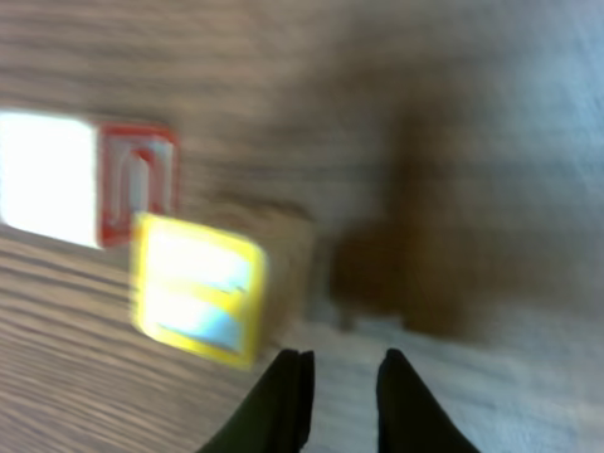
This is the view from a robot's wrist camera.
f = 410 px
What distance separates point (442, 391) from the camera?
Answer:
Approximately 10.6 centimetres.
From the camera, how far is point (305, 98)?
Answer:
Approximately 10.6 centimetres.
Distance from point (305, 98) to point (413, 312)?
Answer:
Approximately 6.2 centimetres.
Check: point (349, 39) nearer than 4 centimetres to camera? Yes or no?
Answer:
No.
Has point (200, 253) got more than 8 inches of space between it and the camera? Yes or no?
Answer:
No.
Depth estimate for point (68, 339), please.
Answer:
Approximately 15.5 centimetres.
